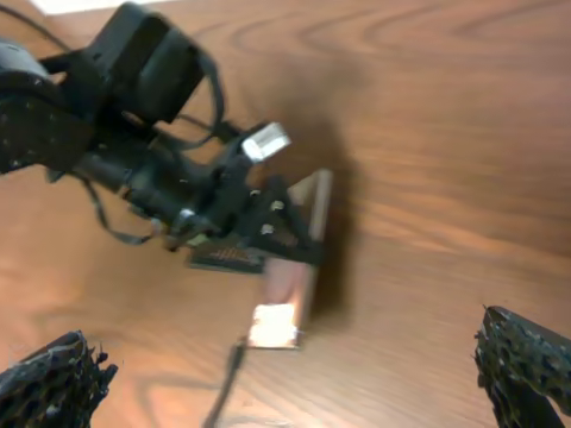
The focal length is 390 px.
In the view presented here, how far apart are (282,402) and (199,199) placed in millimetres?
195

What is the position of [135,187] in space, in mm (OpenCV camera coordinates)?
(-105, -19, 264)

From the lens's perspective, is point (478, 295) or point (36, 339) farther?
point (36, 339)

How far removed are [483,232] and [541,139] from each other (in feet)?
0.319

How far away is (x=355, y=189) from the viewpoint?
389 millimetres

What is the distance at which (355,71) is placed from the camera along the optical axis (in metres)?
0.445

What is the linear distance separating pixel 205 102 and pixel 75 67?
29.9 cm

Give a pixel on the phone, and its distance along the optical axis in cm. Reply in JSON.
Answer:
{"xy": [284, 288], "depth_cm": 32.1}

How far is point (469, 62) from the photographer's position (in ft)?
1.289

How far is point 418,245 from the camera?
34.4 centimetres

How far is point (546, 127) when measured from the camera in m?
0.340

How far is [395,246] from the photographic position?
0.352 m

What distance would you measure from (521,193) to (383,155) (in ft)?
0.409

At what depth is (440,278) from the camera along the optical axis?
327 millimetres

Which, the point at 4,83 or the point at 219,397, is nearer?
the point at 4,83

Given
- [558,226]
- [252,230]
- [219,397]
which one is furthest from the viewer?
[219,397]

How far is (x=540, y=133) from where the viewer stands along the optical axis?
0.340 m

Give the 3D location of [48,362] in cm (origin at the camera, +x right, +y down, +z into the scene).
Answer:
(-4.9, 3.1, 7.8)
